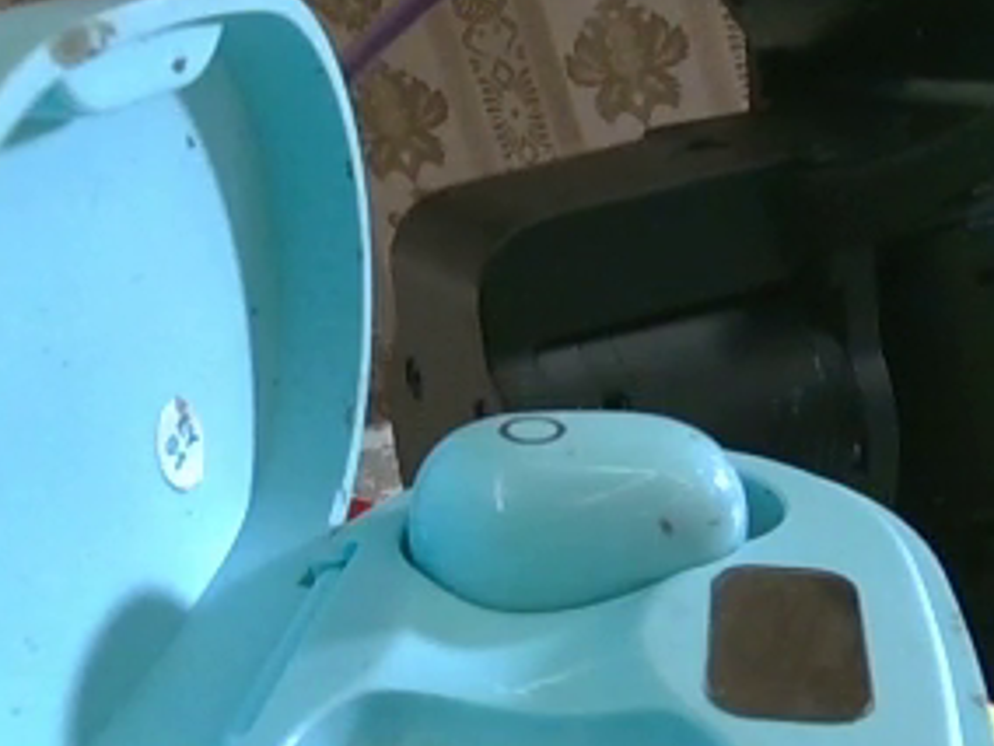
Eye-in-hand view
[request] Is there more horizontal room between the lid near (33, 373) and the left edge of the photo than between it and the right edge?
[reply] no
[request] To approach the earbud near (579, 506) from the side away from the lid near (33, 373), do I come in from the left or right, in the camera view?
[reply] right
